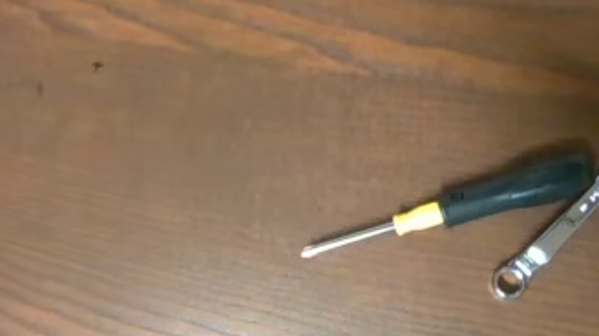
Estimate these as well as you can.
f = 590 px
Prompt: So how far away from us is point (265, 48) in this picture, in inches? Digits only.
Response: 13.2

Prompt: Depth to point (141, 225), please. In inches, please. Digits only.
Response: 13.1

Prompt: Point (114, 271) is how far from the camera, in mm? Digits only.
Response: 333

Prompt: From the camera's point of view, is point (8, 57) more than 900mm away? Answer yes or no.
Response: no

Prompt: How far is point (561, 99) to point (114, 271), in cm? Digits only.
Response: 25.6

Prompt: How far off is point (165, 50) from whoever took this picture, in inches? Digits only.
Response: 13.8

